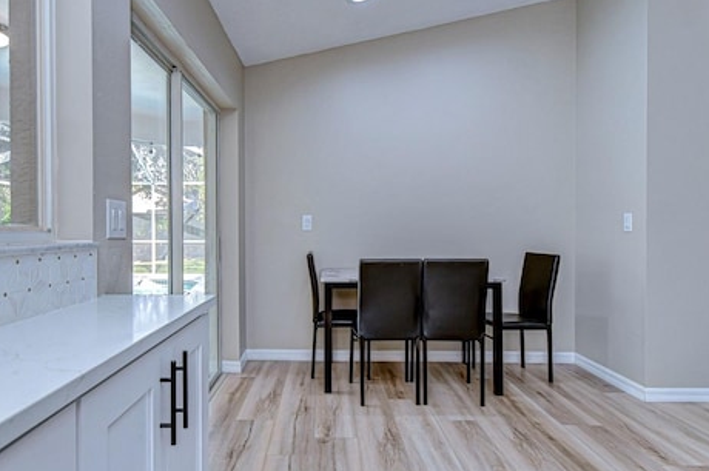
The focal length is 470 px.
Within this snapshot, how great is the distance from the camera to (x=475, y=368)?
365 cm

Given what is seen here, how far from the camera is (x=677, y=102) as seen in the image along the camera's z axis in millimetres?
2989

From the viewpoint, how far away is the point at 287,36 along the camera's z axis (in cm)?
325

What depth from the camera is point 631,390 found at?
3.17 metres

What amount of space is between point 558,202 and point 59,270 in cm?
361

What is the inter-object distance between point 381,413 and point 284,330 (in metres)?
1.29

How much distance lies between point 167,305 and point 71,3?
0.89 m

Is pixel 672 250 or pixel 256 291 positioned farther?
pixel 256 291

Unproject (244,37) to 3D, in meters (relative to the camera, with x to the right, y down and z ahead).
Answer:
(-0.77, -1.37, 3.12)

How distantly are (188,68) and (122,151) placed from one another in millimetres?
1169

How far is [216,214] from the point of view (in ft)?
10.8

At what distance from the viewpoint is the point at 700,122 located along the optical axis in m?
3.00

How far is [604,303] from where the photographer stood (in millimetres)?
3459

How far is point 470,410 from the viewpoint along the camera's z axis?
2.84 m

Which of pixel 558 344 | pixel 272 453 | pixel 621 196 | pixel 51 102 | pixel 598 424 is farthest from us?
pixel 558 344

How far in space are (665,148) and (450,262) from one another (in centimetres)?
148

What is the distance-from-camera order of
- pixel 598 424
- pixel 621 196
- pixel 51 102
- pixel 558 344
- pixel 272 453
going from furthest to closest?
pixel 558 344
pixel 621 196
pixel 598 424
pixel 272 453
pixel 51 102

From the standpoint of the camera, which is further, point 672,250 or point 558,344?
point 558,344

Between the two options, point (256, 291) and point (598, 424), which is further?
point (256, 291)

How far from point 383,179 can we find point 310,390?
1697mm

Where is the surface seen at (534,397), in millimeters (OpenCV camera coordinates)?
(1114, 1014, 3086)

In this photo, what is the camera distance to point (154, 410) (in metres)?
0.91

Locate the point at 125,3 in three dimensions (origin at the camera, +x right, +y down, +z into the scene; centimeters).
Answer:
(-76, -77, 146)
